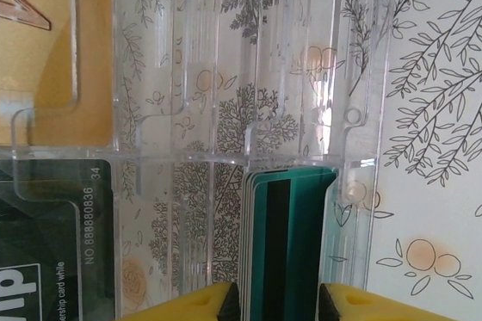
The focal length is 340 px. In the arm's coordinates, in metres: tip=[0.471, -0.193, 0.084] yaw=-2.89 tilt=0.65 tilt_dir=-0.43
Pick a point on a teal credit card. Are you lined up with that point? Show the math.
Teal credit card: at (287, 197)
Going straight down, the gripper lands at: (350, 246)
Error right in the picture ≈ -0.009 m
Error up in the picture ≈ 0.025 m
Picture right, in the arm's axes = (cos(yaw), sin(yaw)) = (cos(-2.89), sin(-2.89)) = (-0.969, -0.249)
Picture up, in the arm's axes = (-sin(yaw), cos(yaw)) = (0.249, -0.969)
Move = error right × picture right + error up × picture up = -0.009 × (-0.969, -0.249) + 0.025 × (0.249, -0.969) = (0.015, -0.022) m
Target = tip + move = (0.471, -0.193) + (0.015, -0.022) = (0.486, -0.215) m
Distance to move = √(0.015² + (-0.022)²) = 0.027 m
Lined up (within 0.02 m)? 0.027 ≥ 0.02, so no
